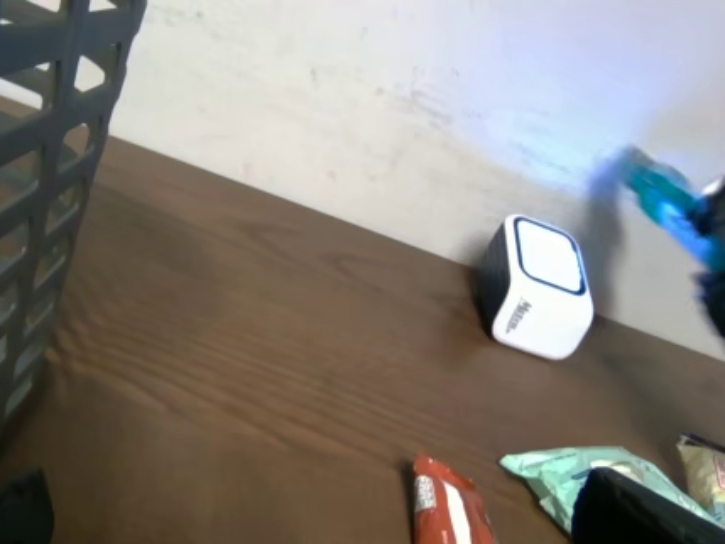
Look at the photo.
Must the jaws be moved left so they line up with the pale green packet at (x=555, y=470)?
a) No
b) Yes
a
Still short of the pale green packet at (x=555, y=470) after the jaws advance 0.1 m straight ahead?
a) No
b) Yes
b
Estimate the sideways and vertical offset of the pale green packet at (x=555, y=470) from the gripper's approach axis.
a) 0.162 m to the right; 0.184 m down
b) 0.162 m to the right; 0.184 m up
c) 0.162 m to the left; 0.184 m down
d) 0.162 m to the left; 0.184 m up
a
